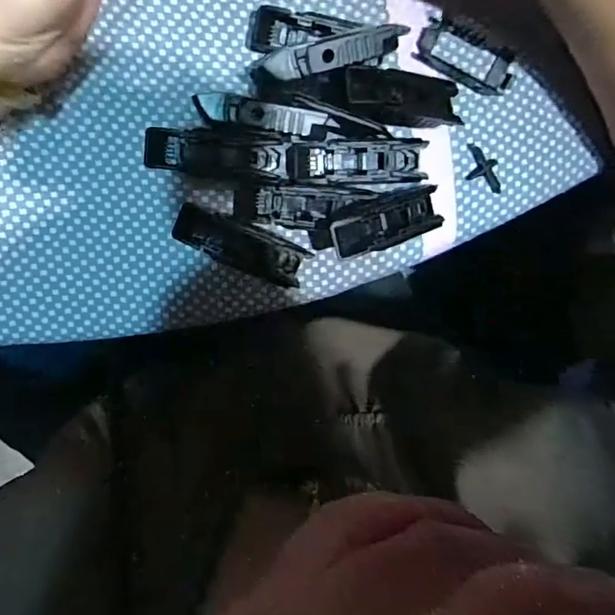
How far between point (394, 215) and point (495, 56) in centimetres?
9.5

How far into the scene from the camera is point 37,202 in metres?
0.23

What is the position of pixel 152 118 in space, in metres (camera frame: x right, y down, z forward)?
(-0.074, -0.091, 0.233)

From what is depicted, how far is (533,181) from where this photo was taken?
0.28 metres

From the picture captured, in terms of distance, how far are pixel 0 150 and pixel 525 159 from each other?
10.27 inches

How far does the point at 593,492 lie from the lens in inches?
8.55

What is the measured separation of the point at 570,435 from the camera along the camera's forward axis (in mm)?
227

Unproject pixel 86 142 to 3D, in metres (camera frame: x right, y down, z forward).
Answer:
(-0.105, -0.079, 0.231)

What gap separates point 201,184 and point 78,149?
2.39 inches

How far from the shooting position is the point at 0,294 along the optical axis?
0.24m

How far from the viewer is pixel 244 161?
242 mm

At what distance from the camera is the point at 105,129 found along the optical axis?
231mm

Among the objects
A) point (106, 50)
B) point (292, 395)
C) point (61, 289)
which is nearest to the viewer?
point (106, 50)

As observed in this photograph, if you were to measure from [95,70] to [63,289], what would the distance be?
0.348 ft

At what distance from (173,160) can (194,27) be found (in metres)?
0.06

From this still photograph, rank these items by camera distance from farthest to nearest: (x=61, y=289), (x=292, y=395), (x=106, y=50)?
(x=292, y=395) > (x=61, y=289) > (x=106, y=50)

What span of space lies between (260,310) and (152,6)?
155 millimetres

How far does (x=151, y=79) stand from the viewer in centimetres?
22.8

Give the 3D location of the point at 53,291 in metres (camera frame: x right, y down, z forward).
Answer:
(-0.125, -0.009, 0.246)

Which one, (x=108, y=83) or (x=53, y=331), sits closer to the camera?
(x=108, y=83)

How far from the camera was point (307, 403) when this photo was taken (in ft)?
1.02

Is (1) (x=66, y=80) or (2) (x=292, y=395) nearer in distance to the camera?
(1) (x=66, y=80)
